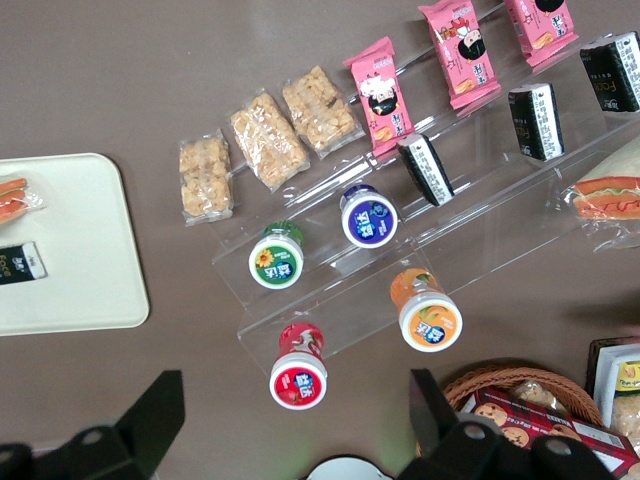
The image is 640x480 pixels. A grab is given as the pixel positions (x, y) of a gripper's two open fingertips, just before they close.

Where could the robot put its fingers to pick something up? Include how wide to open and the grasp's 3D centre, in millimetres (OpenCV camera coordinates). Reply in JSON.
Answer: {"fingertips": [[402, 181], [443, 156]], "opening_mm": 52, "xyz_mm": [108, -79, 424]}

